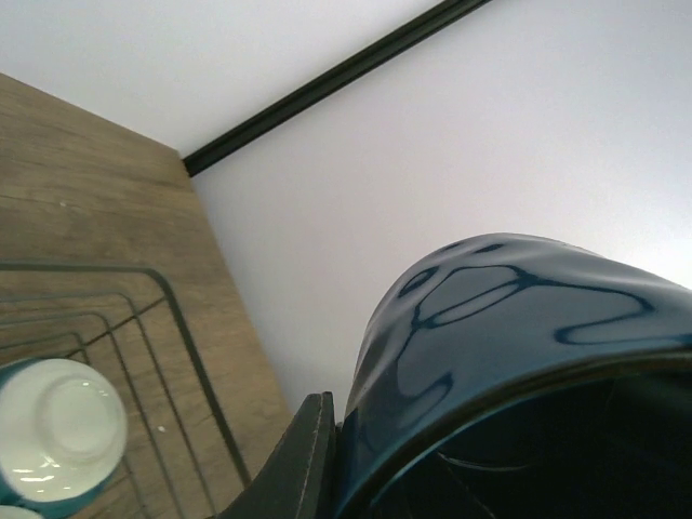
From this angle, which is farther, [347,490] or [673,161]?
[673,161]

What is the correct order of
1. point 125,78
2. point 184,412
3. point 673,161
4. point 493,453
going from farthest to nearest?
1. point 673,161
2. point 125,78
3. point 184,412
4. point 493,453

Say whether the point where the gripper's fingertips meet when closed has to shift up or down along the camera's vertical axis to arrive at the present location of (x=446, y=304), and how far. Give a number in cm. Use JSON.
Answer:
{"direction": "up", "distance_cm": 2.6}

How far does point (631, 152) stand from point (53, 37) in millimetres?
808

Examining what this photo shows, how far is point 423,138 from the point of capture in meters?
0.74

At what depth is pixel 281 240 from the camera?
0.79 metres

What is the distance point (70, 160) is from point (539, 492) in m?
0.59

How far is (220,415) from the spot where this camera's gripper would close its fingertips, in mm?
315

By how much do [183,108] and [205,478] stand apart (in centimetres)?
54.6

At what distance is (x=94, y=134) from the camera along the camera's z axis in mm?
576

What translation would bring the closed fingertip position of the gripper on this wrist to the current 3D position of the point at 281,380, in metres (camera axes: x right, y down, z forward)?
(-0.127, 0.180, 0.683)

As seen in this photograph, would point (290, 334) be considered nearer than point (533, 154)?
No

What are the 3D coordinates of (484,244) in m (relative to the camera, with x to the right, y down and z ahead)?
(0.034, -0.005, 0.107)

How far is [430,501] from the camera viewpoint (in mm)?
52

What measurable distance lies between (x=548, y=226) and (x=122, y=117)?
2.264 ft

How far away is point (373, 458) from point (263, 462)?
1.933 ft

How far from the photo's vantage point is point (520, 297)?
0.08 meters

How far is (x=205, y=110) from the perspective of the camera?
713 mm

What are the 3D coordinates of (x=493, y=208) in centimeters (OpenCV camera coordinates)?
(24.0, -9.3, 71.1)

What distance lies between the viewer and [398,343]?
8.5 centimetres

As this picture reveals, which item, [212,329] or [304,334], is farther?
[304,334]

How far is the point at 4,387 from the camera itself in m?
0.26

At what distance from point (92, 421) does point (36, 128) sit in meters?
0.38

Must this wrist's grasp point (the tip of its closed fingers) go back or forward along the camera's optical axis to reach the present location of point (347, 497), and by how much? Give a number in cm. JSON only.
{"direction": "back", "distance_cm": 2.9}

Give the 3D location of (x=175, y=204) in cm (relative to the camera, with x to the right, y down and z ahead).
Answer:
(-28.5, -9.5, 68.9)

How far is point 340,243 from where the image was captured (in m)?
0.77

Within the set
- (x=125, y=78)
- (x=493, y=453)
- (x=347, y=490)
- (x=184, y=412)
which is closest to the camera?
(x=347, y=490)
